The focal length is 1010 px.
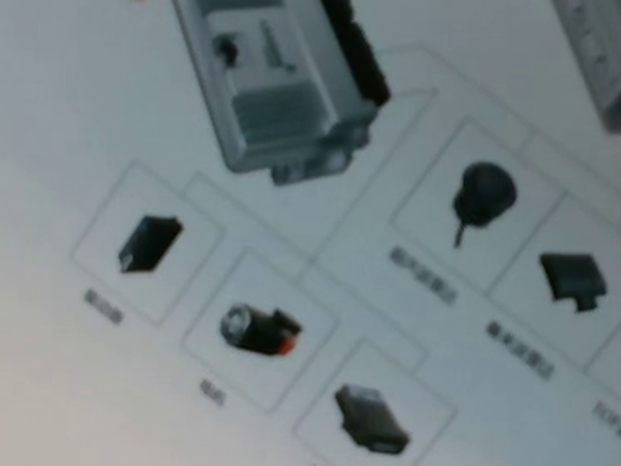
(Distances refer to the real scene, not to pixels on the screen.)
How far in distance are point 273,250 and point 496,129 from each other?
3.2cm

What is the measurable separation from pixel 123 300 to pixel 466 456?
0.163 feet

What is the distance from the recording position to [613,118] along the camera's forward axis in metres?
0.122

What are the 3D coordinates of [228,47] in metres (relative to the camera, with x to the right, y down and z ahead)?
(-0.010, -0.023, 0.131)

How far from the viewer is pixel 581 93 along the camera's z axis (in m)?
0.123

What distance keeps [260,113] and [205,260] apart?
2.1 centimetres

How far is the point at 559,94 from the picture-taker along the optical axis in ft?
0.405

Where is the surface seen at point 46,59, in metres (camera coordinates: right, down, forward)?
(-0.035, -0.023, 0.138)

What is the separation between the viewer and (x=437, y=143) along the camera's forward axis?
0.127 metres

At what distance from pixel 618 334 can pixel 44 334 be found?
75 mm

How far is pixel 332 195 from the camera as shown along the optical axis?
130 millimetres

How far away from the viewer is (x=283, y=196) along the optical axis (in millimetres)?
132

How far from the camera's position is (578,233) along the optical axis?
12.3 centimetres

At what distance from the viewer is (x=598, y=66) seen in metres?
0.122

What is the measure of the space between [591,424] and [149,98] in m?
0.070

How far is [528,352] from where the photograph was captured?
125mm

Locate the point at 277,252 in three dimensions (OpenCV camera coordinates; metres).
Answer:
(-0.004, 0.003, 0.132)
